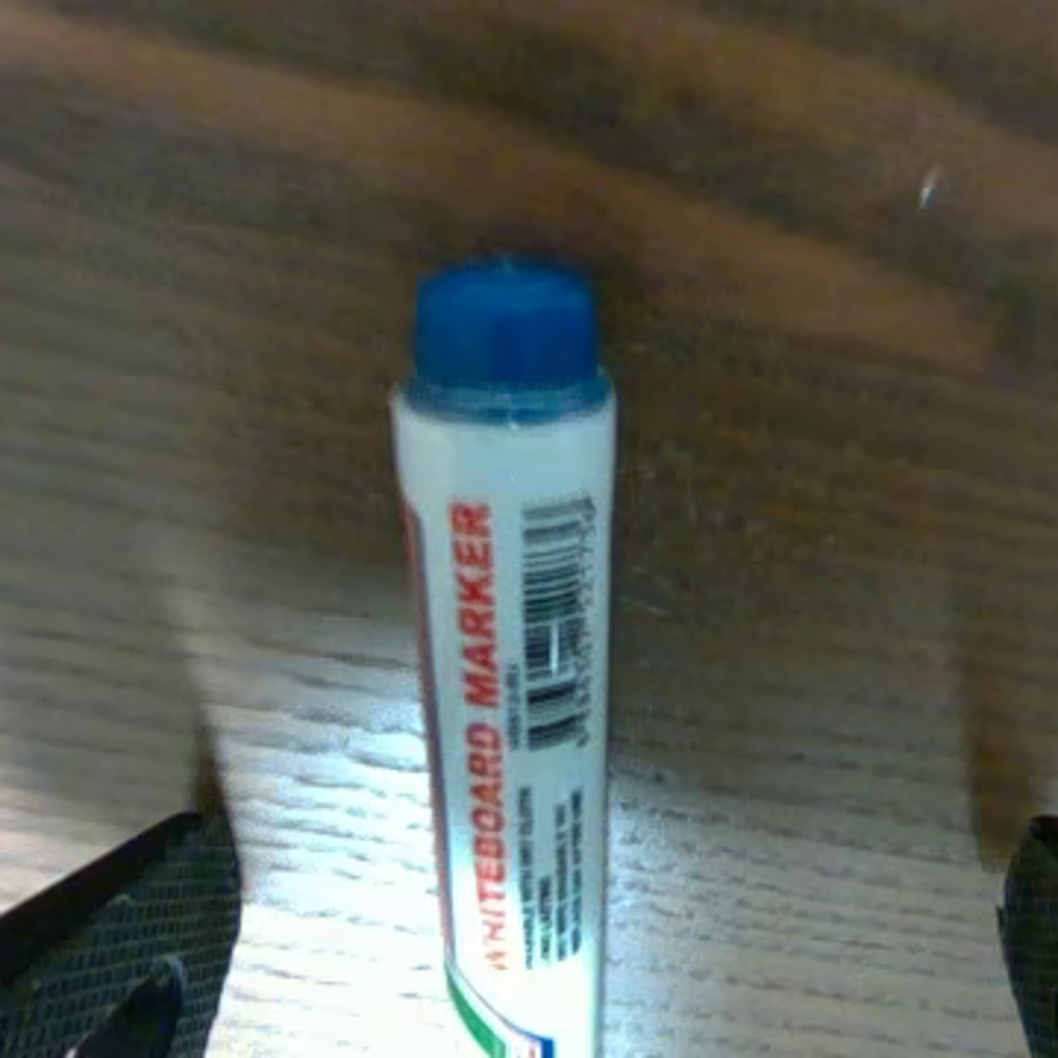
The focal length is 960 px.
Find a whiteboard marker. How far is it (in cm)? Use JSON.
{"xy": [512, 677], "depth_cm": 7.2}
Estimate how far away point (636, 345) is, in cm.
7.8
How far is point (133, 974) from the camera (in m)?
0.082
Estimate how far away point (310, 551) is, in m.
0.086
